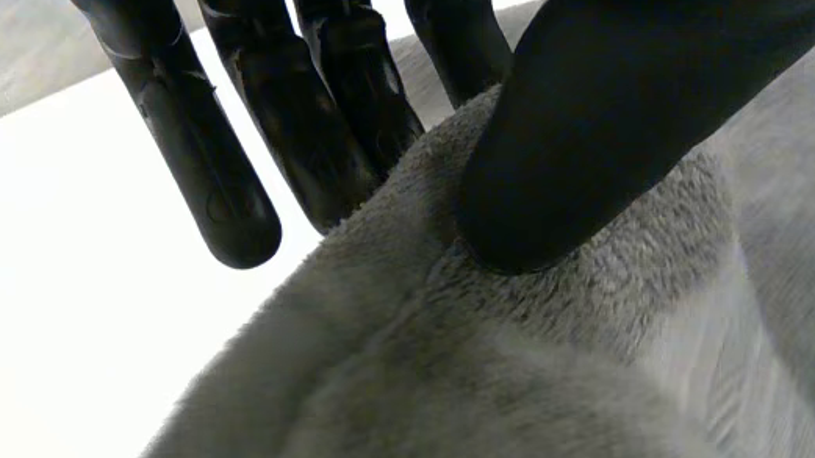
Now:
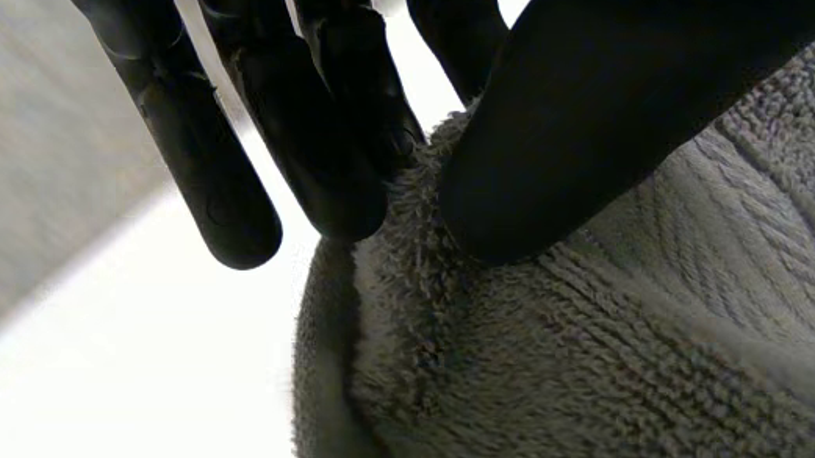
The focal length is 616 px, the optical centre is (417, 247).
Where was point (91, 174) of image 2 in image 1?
out of view
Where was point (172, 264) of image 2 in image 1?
[27, 160]
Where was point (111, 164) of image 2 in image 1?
[3, 61]
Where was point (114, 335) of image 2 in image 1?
out of view
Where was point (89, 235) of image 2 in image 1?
out of view
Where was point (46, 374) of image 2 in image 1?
out of view
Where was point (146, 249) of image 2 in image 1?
[12, 143]
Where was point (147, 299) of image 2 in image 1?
out of view
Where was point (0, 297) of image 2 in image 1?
out of view
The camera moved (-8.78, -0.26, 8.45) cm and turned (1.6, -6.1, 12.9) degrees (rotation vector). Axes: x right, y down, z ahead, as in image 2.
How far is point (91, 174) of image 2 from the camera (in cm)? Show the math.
In image 1: out of view, so can't triangulate
Depth ≈ 50.8 cm
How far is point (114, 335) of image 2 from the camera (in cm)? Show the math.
In image 1: out of view, so can't triangulate
Depth ≈ 37.1 cm
